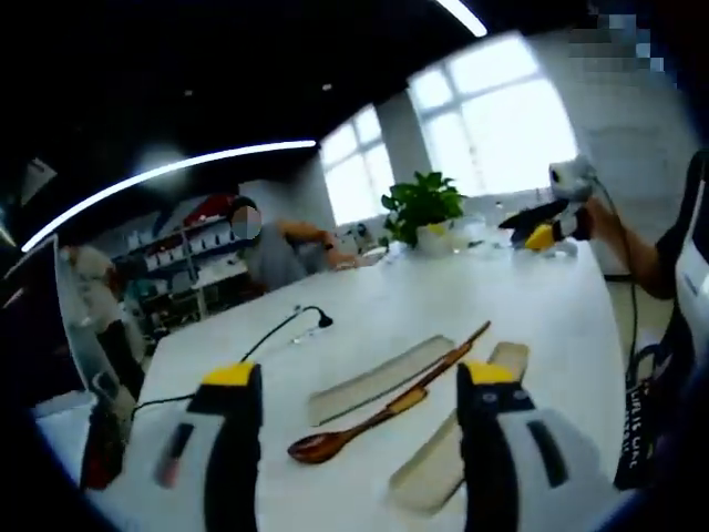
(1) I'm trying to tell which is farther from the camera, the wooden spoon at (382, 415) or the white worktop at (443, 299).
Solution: the white worktop
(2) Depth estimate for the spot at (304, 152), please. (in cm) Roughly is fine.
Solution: 444 centimetres
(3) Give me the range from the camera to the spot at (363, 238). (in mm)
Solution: 3492 millimetres
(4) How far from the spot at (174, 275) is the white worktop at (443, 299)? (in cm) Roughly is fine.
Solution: 480 centimetres
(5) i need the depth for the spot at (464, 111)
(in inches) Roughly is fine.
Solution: 76 inches
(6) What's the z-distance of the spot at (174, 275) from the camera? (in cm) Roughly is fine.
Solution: 341 centimetres
